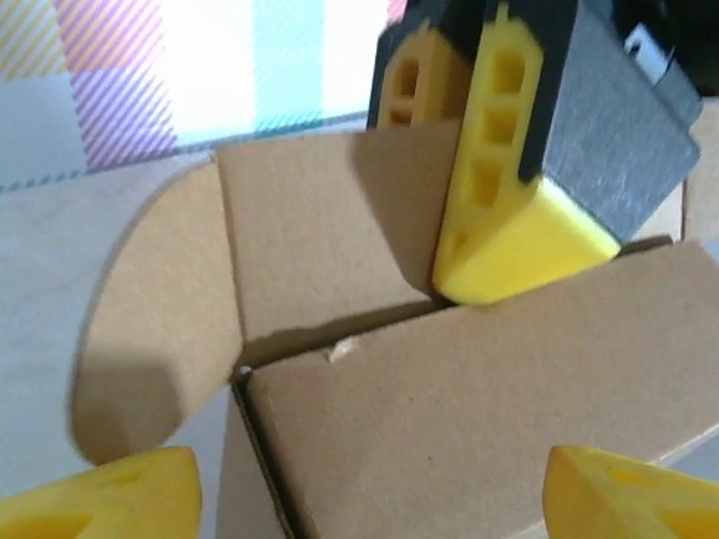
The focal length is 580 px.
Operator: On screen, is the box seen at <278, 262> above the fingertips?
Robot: Yes
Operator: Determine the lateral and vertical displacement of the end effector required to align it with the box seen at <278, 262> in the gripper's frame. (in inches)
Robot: Left: 0.7 inches; up: 0.8 inches
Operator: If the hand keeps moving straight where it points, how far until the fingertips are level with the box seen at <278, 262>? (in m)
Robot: About 0.036 meters
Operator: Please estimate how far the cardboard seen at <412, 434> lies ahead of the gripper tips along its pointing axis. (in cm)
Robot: About 2.3 centimeters
